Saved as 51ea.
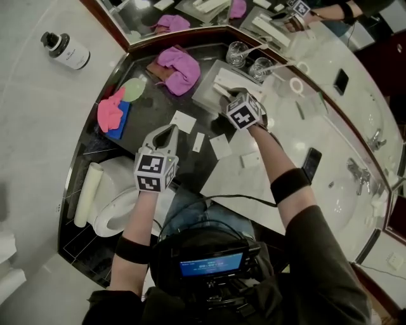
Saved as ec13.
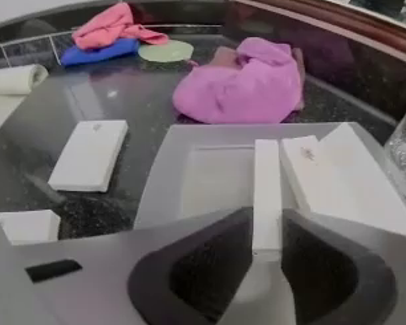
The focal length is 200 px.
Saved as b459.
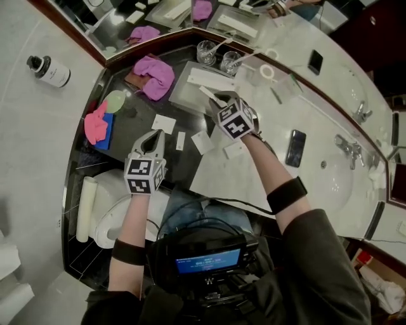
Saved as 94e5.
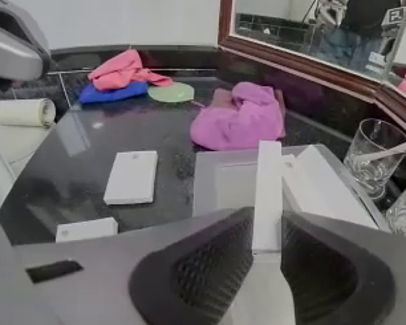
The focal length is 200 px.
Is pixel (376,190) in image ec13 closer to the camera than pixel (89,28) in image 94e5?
yes
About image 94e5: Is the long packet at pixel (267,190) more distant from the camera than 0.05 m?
yes
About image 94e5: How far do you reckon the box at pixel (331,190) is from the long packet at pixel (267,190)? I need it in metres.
0.119
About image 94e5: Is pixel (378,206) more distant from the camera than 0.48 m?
no
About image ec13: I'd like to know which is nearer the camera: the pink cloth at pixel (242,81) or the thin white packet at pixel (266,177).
thin white packet
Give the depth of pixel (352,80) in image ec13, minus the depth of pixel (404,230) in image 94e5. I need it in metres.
0.054
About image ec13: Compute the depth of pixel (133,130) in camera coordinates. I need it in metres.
0.244
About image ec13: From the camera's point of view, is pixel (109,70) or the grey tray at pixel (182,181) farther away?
pixel (109,70)
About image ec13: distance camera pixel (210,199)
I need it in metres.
0.139
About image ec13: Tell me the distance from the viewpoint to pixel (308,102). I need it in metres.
0.242
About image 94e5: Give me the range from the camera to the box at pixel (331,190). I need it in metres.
0.188
